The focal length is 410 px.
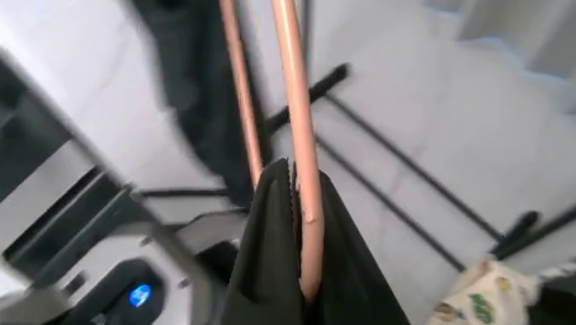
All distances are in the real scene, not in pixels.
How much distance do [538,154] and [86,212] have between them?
50.38 inches

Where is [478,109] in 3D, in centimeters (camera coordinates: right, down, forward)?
(59.5, -16.3, 135.0)

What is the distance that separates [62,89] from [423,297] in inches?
52.96

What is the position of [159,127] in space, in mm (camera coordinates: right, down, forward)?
(-423, -114, 1330)

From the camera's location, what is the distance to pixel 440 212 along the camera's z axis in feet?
3.893

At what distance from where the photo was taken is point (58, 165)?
44.1 cm

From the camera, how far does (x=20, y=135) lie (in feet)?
1.519

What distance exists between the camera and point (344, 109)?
4.410 feet

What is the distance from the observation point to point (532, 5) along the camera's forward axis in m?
1.298

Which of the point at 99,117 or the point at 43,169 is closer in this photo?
the point at 43,169

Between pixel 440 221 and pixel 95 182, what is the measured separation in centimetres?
98.4

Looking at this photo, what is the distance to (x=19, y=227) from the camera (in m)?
0.414

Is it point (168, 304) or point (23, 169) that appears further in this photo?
point (23, 169)

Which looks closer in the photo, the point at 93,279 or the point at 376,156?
the point at 93,279

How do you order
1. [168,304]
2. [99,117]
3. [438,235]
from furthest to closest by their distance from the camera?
1. [99,117]
2. [438,235]
3. [168,304]

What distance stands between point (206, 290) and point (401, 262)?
83.5cm

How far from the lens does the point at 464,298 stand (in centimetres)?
63.0

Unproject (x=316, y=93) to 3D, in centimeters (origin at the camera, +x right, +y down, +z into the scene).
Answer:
(8.8, -22.1, 135.3)

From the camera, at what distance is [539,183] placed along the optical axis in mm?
1233

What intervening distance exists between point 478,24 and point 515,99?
0.273 m

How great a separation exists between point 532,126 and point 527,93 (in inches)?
4.74

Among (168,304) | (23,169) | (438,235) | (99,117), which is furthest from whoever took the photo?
(99,117)

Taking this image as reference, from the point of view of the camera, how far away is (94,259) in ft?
1.329
